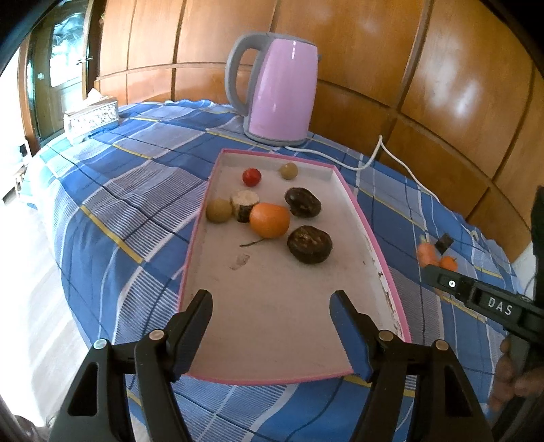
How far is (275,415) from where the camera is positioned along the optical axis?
0.408 ft

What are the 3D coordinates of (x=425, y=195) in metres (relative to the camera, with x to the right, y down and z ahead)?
(0.390, -0.104, 0.414)

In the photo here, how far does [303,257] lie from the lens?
203 millimetres

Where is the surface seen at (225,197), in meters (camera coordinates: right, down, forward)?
(-0.058, -0.052, 0.262)

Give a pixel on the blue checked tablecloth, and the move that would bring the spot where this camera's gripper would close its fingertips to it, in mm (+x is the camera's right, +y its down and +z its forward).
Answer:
[112, 218], offset (-195, -58, 74)

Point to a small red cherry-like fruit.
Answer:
(252,177)

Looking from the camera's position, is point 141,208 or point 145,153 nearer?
point 141,208

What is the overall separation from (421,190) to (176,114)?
72.1 cm

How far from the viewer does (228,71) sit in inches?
11.73

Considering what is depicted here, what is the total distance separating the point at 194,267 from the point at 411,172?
21.26 inches

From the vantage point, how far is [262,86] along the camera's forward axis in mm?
329

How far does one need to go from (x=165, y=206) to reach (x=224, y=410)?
0.231 meters

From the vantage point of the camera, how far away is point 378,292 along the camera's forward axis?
0.194 metres

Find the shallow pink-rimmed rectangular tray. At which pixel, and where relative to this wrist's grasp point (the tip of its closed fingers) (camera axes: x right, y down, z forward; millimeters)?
(391,282), offset (121, 11, 49)

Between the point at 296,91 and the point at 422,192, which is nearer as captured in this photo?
the point at 296,91

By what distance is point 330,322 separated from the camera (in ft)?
0.565

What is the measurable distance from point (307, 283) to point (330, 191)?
0.177m

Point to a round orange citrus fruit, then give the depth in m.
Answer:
[269,219], 0.205 m

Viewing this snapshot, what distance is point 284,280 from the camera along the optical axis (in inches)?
7.69

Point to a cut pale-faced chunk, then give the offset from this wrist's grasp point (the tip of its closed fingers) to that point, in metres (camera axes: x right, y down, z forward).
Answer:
(244, 204), offset (-0.028, -0.070, 0.091)

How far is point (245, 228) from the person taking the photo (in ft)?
0.758

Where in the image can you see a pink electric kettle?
(281,92)

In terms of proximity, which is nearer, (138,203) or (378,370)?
(378,370)
